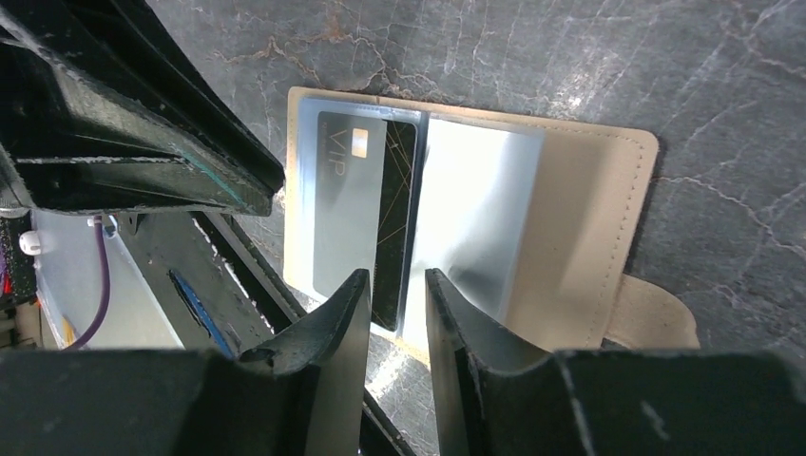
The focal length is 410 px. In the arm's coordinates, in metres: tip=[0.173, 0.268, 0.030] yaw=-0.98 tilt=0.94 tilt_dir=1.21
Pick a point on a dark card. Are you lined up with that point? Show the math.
Dark card: at (394, 228)
Spot straight below the gripper: (421, 268)
Gap right in the image ~ -0.013 m
Gap up in the image ~ 0.015 m
Image right, in the arm's axes = (cos(yaw), sin(yaw)) = (cos(-0.98), sin(-0.98)) = (0.557, -0.830)
Image up, in the arm's axes = (-sin(yaw), cos(yaw)) = (0.830, 0.557)
Move = gap right * image right + gap up * image up = -0.013 * (0.557, -0.830) + 0.015 * (0.830, 0.557) = (0.005, 0.019) m
Target = tip + move = (0.173, 0.268) + (0.005, 0.019) = (0.178, 0.287) m
Length of the move = sqrt(0.005**2 + 0.019**2) = 0.01965 m
Lined up (within 0.02 m)? 0.01965 < 0.02, so yes
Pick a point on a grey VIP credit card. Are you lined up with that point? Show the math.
Grey VIP credit card: at (347, 210)
Spot straight below the gripper: (421, 268)
Gap right in the image ~ -0.039 m
Gap up in the image ~ 0.020 m
Image right, in the arm's axes = (cos(yaw), sin(yaw)) = (cos(-0.98), sin(-0.98)) = (0.557, -0.830)
Image up, in the arm's axes = (-sin(yaw), cos(yaw)) = (0.830, 0.557)
Move = gap right * image right + gap up * image up = -0.039 * (0.557, -0.830) + 0.020 * (0.830, 0.557) = (-0.005, 0.044) m
Target = tip + move = (0.173, 0.268) + (-0.005, 0.044) = (0.168, 0.312) m
Length of the move = sqrt((-0.005)**2 + 0.044**2) = 0.044 m
Lined up (within 0.02 m)? 0.044 >= 0.02, so no
